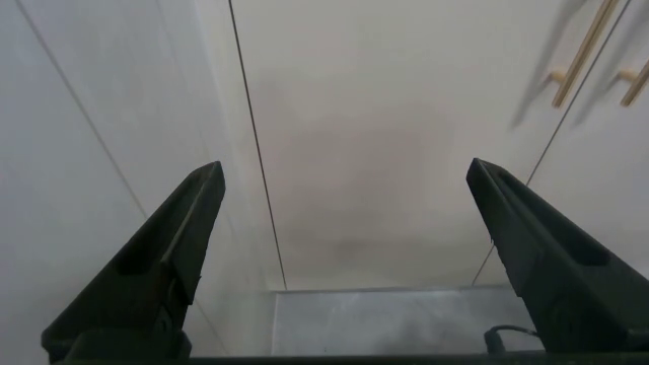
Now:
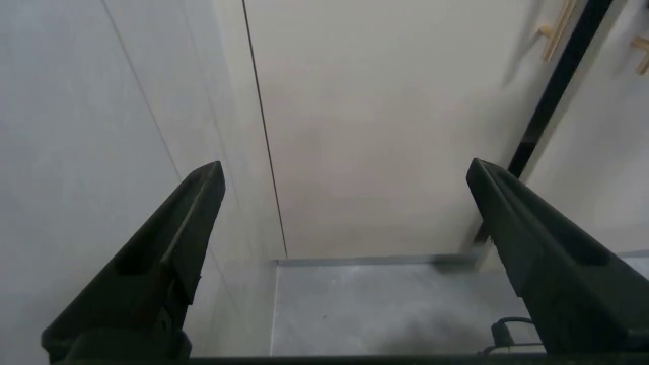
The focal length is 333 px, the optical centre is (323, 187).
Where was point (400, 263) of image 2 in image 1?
[401, 291]
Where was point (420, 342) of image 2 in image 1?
out of view
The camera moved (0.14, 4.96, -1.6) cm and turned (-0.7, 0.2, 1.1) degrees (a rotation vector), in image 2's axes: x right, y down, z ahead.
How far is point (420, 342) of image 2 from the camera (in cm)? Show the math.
In image 1: out of view, so can't triangulate
Estimated depth ≈ 66.8 cm
